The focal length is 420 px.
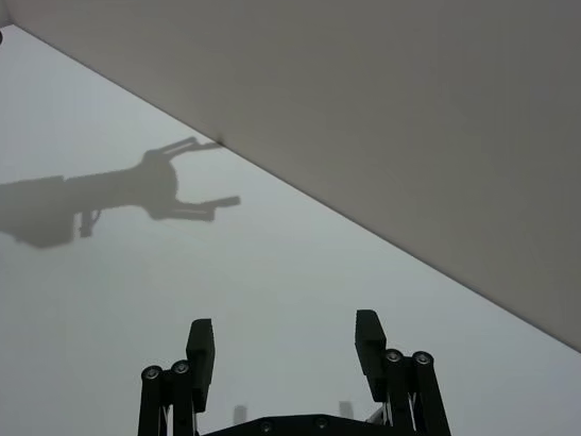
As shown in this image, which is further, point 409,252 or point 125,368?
point 409,252

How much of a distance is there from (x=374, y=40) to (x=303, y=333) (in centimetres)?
23.3

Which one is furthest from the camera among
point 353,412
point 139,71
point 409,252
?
point 139,71

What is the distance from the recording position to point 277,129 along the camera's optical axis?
424 mm

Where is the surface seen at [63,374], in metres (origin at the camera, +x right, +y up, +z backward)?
(-0.178, -0.123, -0.322)

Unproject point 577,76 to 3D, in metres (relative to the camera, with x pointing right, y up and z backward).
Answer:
(0.161, 0.080, -0.237)

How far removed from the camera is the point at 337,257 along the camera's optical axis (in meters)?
0.398

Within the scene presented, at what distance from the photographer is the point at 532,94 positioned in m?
0.257

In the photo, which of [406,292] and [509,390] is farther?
[406,292]

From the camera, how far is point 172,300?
0.359 m

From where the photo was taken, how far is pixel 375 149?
361mm

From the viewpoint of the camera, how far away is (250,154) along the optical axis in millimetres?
474

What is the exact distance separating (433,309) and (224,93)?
297 millimetres

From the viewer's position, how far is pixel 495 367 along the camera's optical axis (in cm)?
34.0

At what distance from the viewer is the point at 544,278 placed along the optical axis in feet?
1.081

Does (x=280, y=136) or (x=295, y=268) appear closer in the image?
(x=295, y=268)

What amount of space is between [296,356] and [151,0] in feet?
1.232

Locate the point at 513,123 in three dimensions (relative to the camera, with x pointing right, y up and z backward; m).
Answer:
(0.146, 0.062, -0.275)

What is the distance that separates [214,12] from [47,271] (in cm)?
28.3

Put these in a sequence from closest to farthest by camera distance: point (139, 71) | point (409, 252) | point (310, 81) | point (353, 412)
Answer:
1. point (353, 412)
2. point (310, 81)
3. point (409, 252)
4. point (139, 71)

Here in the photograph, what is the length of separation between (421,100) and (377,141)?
5.7 cm

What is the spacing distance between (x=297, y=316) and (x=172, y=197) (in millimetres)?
181

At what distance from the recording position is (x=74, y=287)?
14.34 inches
